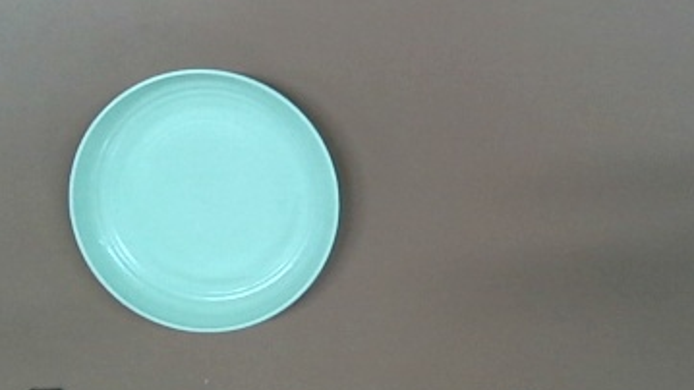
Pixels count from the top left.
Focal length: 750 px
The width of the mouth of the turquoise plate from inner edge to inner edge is 7.4 inches.
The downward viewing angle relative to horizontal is 77 deg.
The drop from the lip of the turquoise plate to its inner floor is 0.7 inches.
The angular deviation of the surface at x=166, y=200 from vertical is 88 deg.
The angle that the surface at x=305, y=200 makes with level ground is 21 deg.
